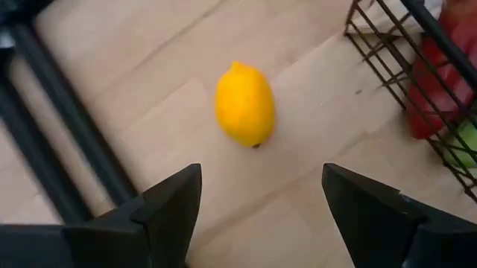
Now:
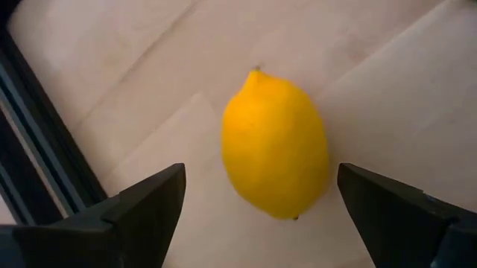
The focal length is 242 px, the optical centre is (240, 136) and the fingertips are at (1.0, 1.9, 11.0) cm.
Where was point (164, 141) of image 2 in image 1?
[167, 110]
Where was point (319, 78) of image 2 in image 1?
[270, 71]
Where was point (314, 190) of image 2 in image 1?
[267, 131]
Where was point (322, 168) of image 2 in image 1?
[271, 118]
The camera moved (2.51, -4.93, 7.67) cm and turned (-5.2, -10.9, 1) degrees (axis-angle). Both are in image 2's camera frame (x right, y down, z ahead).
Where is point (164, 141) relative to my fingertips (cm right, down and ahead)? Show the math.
Match in image 1: (167, 110)
Lens distortion: small
Corrected for the turn = (167, 110) rotated by (5.2, 10.9, -1) degrees = (214, 90)
Shift in y = 90 − 141 = -51 px
Pixels from centre = 90 − 136 = -46 px
Depth = (focal length × move down − pixels from centre × move ahead) / shift = (242 × (-4.93) − (-46) × 7.67) / (-51) = (-1193.06 − (-352.82)) / (-51) = -840.24 / (-51) = 16.5 cm
Right of the camera = (x − centre x) × depth / focal length = (164 − 240) × 16.5 / 242 = -5.2 cm
Down from the camera = (y − centre y) × depth / focal length = (141 − 136) × 16.5 / 242 = 0.3 cm
Offset = (right, down, depth) − fingertips = (-5.2, 0.3, 16.5) − (1.0, 1.9, 11.0) = (-6.2, -1.6, 5.5) cm
Is that point where the fingertips would close? no
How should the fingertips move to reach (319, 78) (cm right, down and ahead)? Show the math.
Match in image 1: (270, 71)
Lens distortion: small
Corrected for the turn = (270, 71) rotated by (5.2, 10.9, -1) degrees = (319, 42)
Shift in y = 42 − 78 = -36 px
Pixels from centre = 42 − 136 = -94 px
Depth = (focal length × move down − pixels from centre × move ahead) / shift = (242 × (-4.93) − (-94) × 7.67) / (-36) = (-1193.06 − (-720.98)) / (-36) = -472.08 / (-36) = 13.1 cm
Right of the camera = (x − centre x) × depth / focal length = (319 − 240) × 13.1 / 242 = 4.3 cm
Down from the camera = (y − centre y) × depth / focal length = (78 − 136) × 13.1 / 242 = -3.1 cm
Offset = (right, down, depth) − fingertips = (4.3, -3.1, 13.1) − (1.0, 1.9, 11.0) = (3.3, -5.0, 2.1) cm
Is that point where the fingertips would close? no
